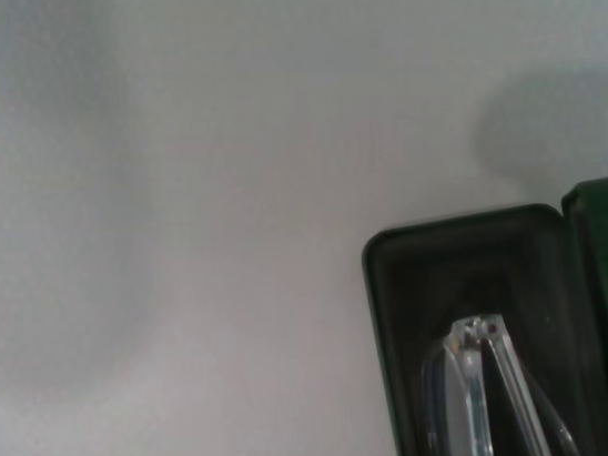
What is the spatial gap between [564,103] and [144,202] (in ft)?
0.488

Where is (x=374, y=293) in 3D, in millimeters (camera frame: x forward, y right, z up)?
(217, 23, -21)

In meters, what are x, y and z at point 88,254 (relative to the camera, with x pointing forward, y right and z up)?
(0.233, -0.074, -0.009)

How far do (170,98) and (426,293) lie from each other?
112 mm

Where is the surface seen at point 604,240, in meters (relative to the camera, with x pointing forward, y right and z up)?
(0.154, 0.069, -0.003)

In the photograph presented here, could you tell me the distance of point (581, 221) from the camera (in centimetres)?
15.8

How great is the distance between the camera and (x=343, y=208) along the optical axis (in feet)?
0.762

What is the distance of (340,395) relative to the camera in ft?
0.743

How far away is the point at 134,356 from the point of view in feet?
0.753

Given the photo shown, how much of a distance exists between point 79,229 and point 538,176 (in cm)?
15.9

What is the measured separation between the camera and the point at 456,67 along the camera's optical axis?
235 millimetres

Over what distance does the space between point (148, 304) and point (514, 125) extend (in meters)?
0.140

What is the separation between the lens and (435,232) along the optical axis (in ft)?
0.699

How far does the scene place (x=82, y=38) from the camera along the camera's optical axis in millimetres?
240

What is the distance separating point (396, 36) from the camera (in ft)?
0.776

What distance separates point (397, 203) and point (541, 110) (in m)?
0.059

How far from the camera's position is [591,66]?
0.758 ft

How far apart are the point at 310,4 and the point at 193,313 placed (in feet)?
0.381
